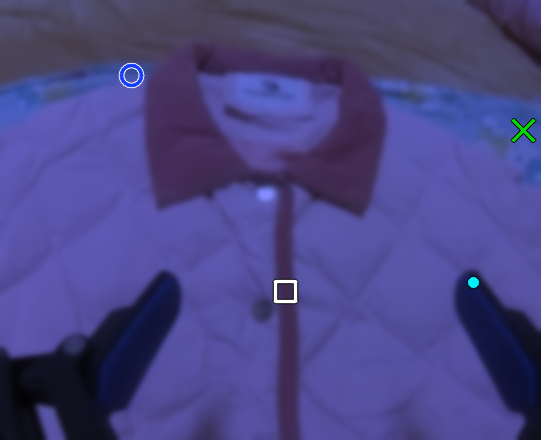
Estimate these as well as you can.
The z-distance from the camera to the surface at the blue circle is 33.2 centimeters.
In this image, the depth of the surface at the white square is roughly 22.0 centimeters.
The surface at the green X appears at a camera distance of 37.0 centimeters.
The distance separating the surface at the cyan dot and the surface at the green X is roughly 43.1 centimeters.
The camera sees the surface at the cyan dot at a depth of 9.3 centimeters.
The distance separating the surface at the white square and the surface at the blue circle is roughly 28.9 centimeters.
